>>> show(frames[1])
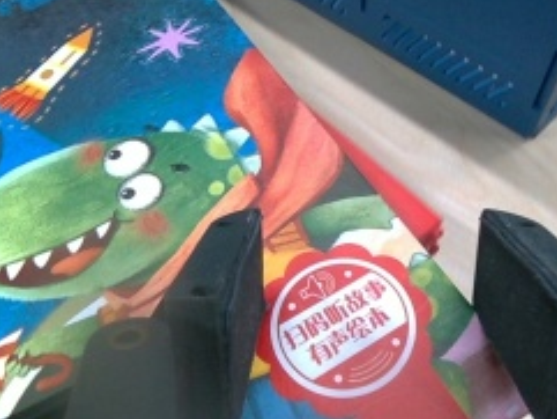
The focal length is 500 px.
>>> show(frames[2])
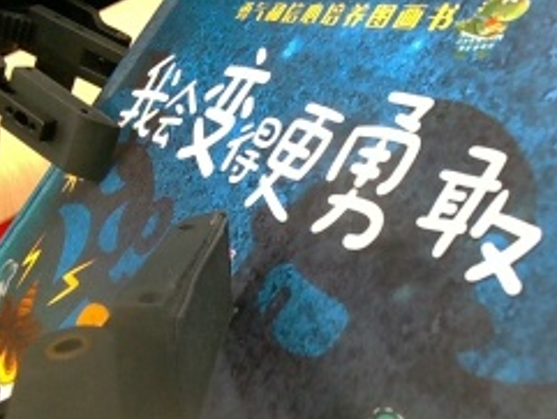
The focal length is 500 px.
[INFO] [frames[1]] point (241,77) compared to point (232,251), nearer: Point (232,251).
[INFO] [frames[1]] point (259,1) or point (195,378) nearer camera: Point (195,378).
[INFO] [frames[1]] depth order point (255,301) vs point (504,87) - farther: Point (504,87).
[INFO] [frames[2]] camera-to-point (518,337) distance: 6.6 centimeters.
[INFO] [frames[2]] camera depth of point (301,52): 14.6 centimeters.
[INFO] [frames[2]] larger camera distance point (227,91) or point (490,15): Point (227,91).
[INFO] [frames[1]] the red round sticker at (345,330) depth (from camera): 9.1 centimeters.
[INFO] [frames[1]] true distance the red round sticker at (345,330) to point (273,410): 1.9 centimeters.
